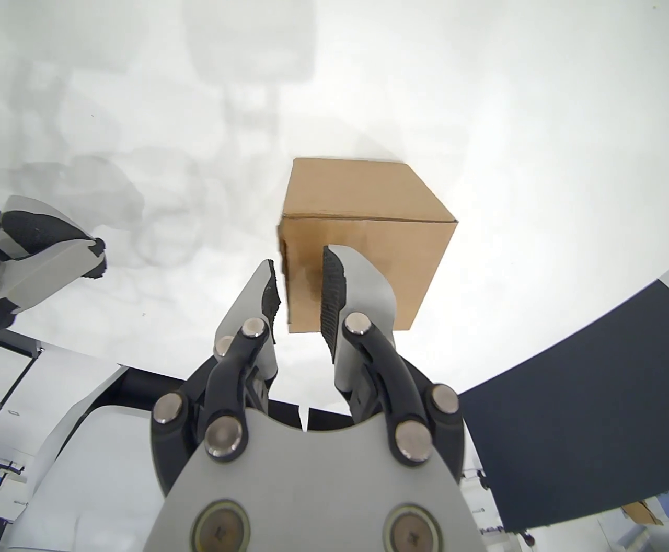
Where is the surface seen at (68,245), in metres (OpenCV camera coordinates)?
(-0.140, -0.013, 0.131)

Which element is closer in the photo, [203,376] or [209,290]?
[203,376]

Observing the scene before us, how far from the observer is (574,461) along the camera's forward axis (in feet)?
1.969

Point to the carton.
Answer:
(411, 261)

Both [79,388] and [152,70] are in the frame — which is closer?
[152,70]

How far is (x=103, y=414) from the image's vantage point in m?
0.382

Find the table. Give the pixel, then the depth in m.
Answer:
(523,105), 0.154 m

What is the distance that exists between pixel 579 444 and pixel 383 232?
3.212 feet

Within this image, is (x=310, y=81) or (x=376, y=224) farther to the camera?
(x=310, y=81)

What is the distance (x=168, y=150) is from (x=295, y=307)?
14.1 centimetres

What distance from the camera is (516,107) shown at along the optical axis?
0.155 metres

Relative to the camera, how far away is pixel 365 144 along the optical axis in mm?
171

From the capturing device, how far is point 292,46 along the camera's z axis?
13.5 cm

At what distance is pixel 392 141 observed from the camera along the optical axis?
0.170 m

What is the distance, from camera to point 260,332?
0.275ft

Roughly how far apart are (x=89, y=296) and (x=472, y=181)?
14.95 inches

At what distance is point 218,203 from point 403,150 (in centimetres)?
14.5

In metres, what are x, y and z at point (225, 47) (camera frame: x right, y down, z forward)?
(-0.055, -0.126, 0.134)

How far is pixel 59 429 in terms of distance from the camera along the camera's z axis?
14.46 inches
